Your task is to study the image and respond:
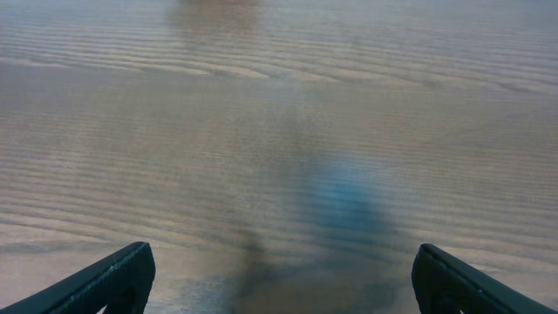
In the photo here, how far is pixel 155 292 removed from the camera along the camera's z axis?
18.1 cm

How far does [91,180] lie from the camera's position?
226mm

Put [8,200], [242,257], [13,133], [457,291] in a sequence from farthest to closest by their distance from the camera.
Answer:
[13,133] > [8,200] > [242,257] > [457,291]

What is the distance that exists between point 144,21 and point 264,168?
0.270 meters

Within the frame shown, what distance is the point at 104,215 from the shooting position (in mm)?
210

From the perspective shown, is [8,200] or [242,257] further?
[8,200]

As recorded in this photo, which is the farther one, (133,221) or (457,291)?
(133,221)

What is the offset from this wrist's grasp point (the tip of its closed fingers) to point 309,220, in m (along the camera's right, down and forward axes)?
(0.022, 0.012, 0.113)

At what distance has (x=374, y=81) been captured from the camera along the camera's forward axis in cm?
29.4

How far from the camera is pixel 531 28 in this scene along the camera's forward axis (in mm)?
351

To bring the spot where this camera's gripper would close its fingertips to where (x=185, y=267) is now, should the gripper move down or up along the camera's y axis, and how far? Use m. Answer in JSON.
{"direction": "down", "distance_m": 0.040}

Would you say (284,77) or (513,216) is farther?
(284,77)

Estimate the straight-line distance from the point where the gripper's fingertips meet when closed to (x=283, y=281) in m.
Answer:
0.102

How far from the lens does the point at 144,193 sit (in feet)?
0.721

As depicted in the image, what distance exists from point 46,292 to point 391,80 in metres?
0.308

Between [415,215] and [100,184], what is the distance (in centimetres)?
24.6

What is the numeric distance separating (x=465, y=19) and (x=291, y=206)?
0.347 meters

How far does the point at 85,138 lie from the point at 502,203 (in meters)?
0.351

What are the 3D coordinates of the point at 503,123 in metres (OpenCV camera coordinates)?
(0.210, -0.032, 0.263)

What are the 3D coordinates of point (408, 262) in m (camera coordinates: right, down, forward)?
(0.087, 0.072, 0.192)

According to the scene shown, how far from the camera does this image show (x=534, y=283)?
7.28 inches

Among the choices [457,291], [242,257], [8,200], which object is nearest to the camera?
[457,291]

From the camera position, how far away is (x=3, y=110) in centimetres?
26.8

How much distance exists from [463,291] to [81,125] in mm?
303

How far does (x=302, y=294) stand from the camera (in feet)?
0.592

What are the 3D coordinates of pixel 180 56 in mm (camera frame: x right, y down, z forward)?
(-112, -113, 315)

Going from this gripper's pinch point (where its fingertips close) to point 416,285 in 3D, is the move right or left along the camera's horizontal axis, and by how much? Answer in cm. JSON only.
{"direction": "right", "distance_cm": 4.6}
